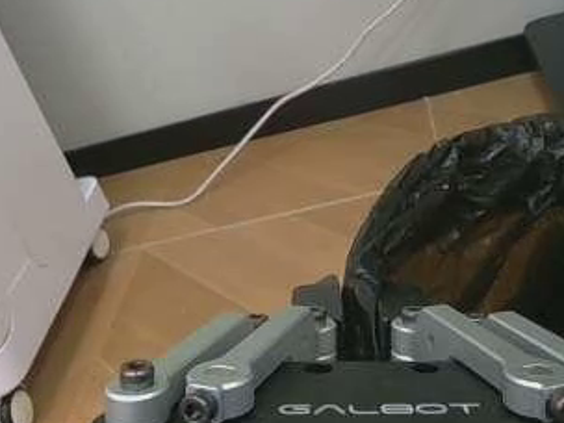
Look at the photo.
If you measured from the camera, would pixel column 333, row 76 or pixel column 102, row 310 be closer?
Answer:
pixel column 102, row 310
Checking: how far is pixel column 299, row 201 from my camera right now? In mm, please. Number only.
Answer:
940
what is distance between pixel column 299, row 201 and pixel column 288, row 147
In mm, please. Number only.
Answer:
153
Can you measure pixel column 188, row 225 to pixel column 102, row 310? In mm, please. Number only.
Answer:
163
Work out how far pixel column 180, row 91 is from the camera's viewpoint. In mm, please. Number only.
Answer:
1104
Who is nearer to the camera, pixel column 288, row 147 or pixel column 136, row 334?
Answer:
pixel column 136, row 334
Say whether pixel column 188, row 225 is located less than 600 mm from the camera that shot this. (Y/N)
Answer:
N
